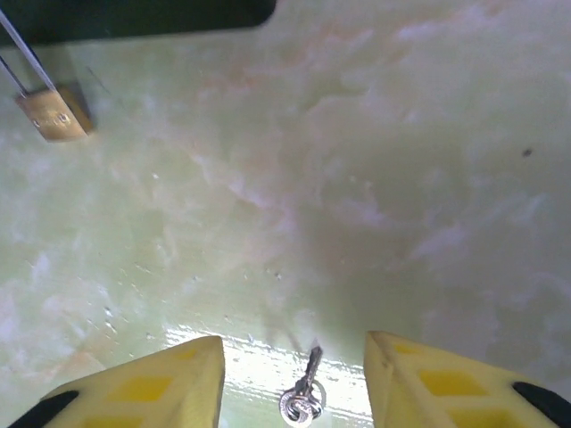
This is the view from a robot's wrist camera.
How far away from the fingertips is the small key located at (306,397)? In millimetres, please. about 69mm
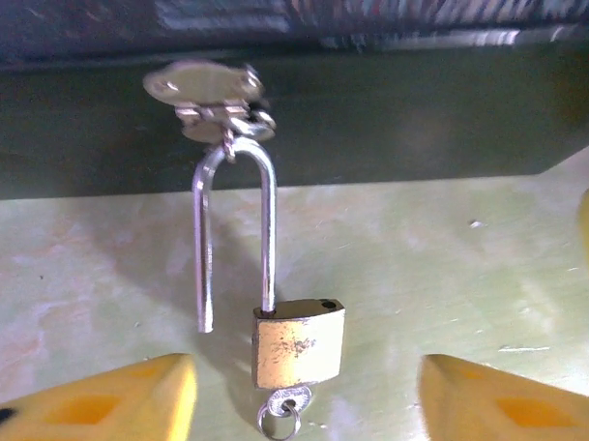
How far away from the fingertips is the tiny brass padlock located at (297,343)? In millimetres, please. about 26mm
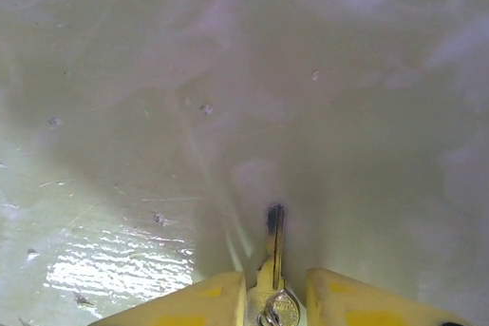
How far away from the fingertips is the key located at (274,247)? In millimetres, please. about 10mm
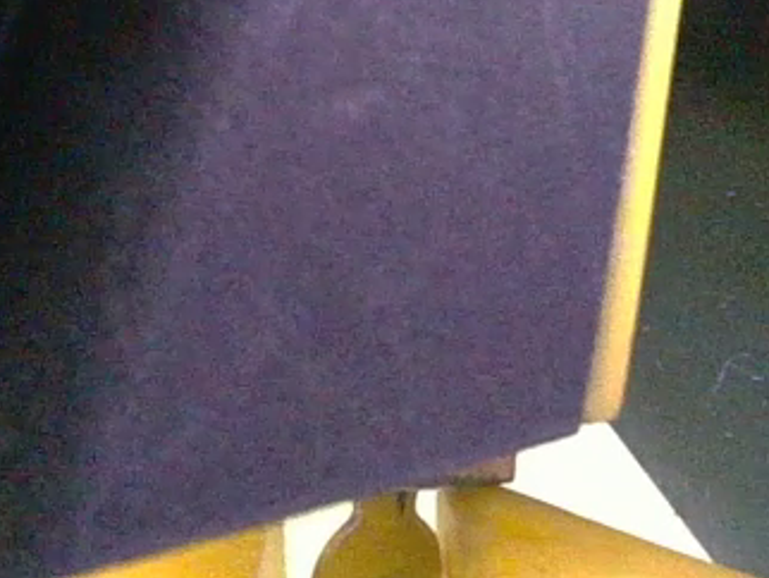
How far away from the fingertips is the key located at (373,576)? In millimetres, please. about 8mm
